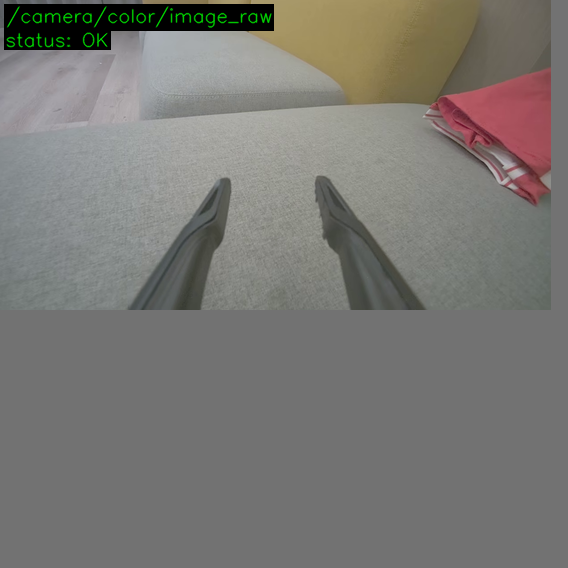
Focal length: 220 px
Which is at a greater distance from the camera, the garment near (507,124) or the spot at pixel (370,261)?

garment near (507,124)

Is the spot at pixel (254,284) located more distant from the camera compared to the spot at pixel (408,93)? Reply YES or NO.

NO

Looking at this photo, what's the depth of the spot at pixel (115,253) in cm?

12.5

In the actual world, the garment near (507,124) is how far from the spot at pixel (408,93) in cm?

42.2

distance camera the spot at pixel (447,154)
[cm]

29.5

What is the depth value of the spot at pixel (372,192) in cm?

20.2

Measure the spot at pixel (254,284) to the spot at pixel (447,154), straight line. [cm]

31.1

